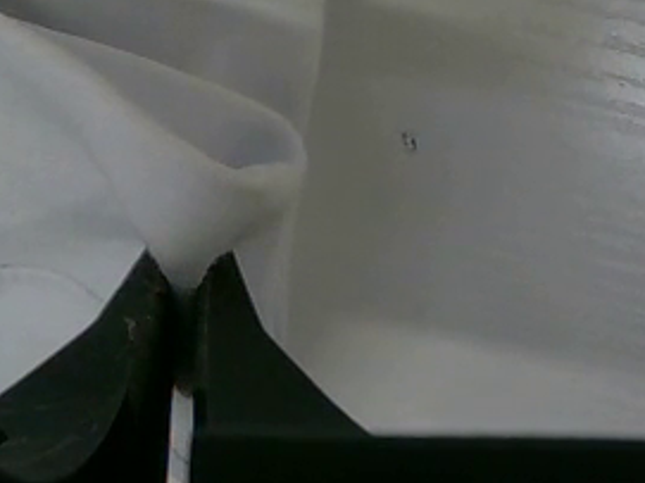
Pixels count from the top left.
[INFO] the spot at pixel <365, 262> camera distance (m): 0.197
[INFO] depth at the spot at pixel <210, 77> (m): 0.161
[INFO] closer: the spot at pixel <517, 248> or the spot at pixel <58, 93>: spot at pixel <58, 93>
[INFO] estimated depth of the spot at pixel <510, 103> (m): 0.170
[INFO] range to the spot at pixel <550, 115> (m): 0.171
